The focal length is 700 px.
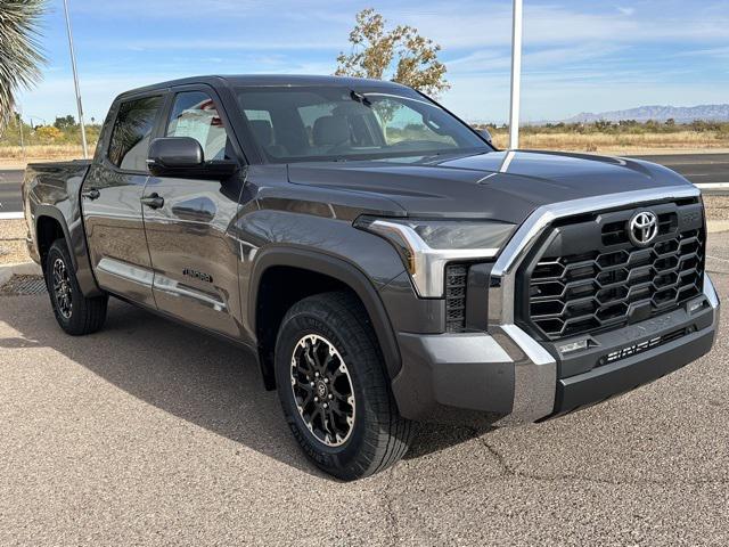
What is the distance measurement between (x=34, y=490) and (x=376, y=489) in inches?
61.9

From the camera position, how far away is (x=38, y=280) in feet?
26.8

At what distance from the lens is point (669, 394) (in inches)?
162

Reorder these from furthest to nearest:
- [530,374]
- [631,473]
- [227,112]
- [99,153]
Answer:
1. [99,153]
2. [227,112]
3. [631,473]
4. [530,374]

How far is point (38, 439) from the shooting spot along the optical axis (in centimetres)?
380

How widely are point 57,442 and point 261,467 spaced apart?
3.91ft

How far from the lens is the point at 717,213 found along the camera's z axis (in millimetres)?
11617

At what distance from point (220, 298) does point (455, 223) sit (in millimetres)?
1643

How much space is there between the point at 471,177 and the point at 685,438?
1.82 metres

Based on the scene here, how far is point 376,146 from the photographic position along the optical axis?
13.2ft

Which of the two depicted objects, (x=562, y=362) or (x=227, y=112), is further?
(x=227, y=112)

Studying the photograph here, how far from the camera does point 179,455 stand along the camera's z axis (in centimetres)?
354

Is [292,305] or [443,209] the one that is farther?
[292,305]

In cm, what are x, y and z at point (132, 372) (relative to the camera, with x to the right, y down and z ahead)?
(-161, 68, 488)

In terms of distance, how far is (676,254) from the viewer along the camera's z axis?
10.1 feet

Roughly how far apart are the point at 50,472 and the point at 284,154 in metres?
1.95

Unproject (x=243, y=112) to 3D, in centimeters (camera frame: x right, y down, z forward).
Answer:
(-66, -88, 384)

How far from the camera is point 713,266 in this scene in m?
7.64

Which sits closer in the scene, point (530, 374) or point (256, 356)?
point (530, 374)

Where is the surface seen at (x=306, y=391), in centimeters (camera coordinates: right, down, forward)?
(-27, 56, 334)

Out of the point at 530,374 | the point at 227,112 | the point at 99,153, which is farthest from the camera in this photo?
the point at 99,153

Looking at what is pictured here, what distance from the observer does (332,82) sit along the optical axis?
440cm

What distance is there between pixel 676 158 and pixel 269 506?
109 ft
